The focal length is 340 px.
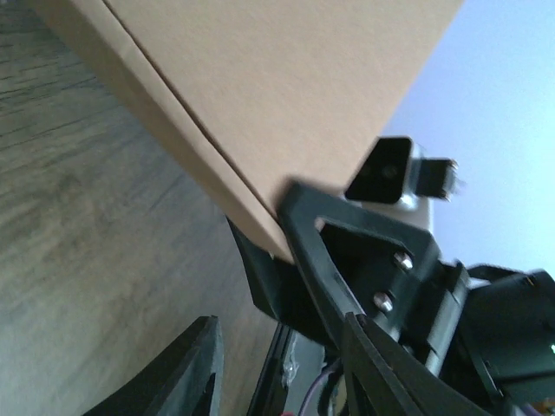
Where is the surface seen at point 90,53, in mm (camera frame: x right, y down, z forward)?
(-52, -43, 91)

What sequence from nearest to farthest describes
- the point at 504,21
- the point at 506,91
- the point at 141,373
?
the point at 141,373, the point at 504,21, the point at 506,91

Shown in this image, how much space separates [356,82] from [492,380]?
0.20 meters

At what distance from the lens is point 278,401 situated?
386mm

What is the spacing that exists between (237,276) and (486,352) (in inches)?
7.83

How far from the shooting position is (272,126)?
114mm

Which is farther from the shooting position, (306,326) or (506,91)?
(506,91)

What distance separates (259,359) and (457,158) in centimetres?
34.1

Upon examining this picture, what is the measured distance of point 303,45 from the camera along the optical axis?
11.9 cm

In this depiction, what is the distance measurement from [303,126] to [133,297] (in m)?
0.14

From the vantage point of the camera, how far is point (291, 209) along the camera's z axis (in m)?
0.12

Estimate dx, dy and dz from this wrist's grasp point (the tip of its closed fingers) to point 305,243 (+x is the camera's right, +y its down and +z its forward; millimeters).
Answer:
(8, -23, 30)

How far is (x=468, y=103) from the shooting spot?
389 mm

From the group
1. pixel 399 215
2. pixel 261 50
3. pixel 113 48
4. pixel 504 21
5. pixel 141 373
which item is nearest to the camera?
pixel 141 373

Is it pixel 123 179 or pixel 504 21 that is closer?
pixel 123 179

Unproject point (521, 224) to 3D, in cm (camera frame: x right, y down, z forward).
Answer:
(32.7, 1.8, 45.7)

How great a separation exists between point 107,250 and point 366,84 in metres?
0.15

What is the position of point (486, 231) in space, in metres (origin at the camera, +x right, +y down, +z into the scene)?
(0.291, 0.030, 0.478)

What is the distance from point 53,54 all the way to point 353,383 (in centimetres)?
16.8

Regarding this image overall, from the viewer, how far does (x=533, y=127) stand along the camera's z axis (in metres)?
0.39

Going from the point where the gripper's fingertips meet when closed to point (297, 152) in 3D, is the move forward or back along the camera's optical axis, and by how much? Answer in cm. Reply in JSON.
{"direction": "forward", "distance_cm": 2.8}

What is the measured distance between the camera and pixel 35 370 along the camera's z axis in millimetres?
135

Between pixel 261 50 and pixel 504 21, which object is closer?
pixel 261 50

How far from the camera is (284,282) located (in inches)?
7.19

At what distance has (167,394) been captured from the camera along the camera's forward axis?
0.06 meters

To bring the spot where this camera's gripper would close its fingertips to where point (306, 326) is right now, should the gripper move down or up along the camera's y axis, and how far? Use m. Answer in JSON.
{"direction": "down", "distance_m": 0.026}

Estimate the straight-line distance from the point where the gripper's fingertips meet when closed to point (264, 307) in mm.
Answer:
91
